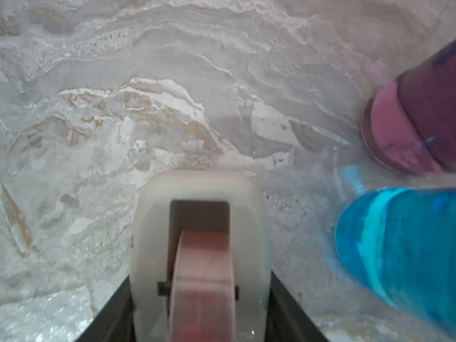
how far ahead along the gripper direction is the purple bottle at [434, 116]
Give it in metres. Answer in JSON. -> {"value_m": 0.021}
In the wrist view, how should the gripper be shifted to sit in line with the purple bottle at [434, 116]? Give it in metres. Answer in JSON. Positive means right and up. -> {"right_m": 0.097, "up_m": 0.069}
